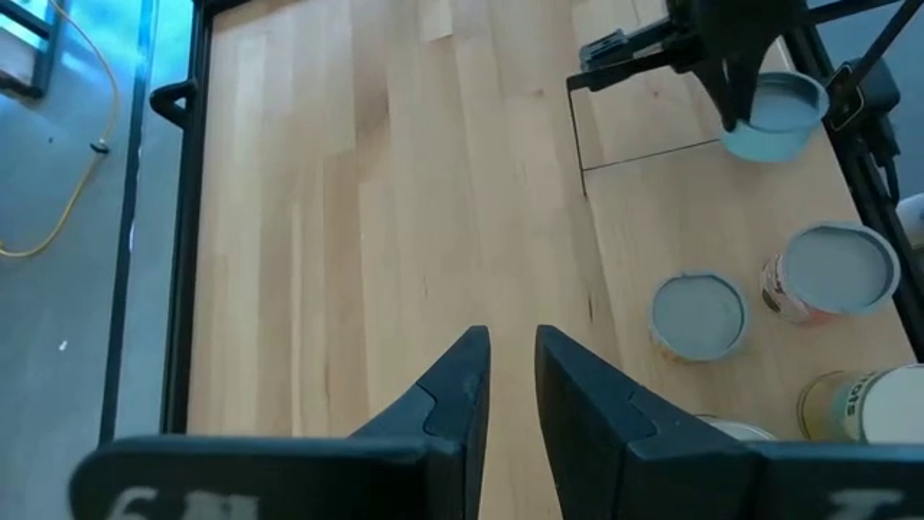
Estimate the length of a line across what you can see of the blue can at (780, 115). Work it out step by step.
Actual span ≈ 7.2 cm
Edge pixels: (753, 161), (804, 75)
Span in the image = √((804 - 753)² + (161 - 75)²) = 100 px
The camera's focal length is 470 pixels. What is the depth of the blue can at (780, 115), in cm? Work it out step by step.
Distance from the camera = focal length × actual span / span in the image = 470 × 7.2 / 100 = 33.8 cm
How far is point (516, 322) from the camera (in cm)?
46.5
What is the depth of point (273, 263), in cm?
57.2
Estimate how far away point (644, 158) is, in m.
0.468
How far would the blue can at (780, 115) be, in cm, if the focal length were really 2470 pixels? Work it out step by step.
Distance from the camera = focal length × actual span / span in the image = 2470 × 7.2 / 100 = 177.8 cm
